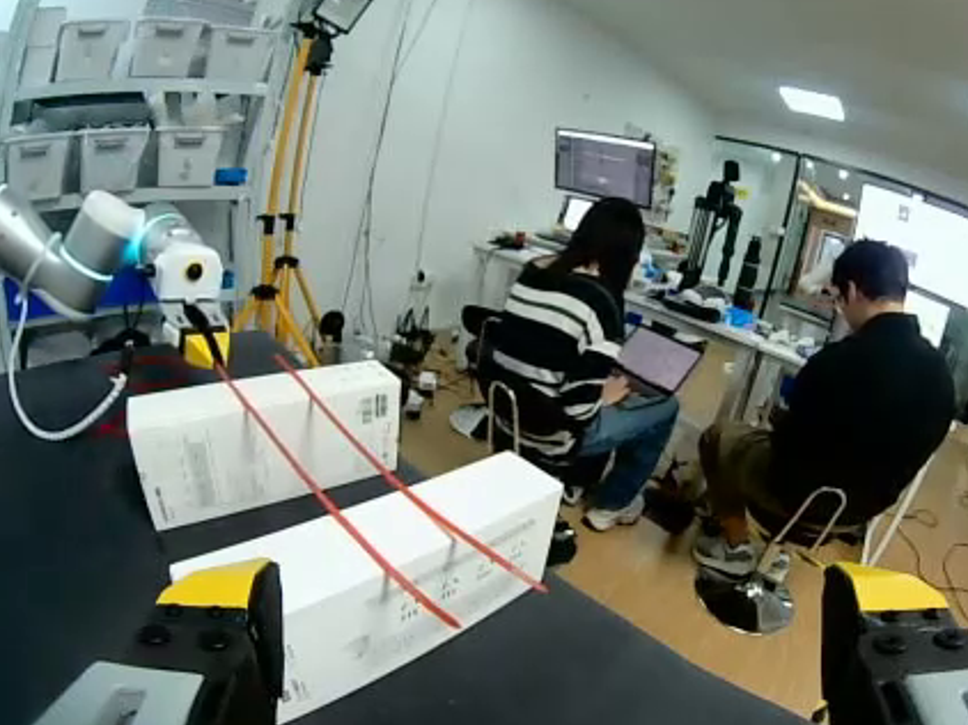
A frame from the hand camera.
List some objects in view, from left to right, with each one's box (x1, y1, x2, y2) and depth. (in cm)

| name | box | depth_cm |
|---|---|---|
| white cardboard box | [126, 362, 399, 530] | 33.0 |
| white storage bin | [158, 126, 225, 186] | 125.9 |
| white cardboard box | [170, 452, 562, 723] | 23.1 |
| white storage bin | [206, 25, 275, 83] | 127.2 |
| black monitor | [555, 128, 656, 209] | 244.8 |

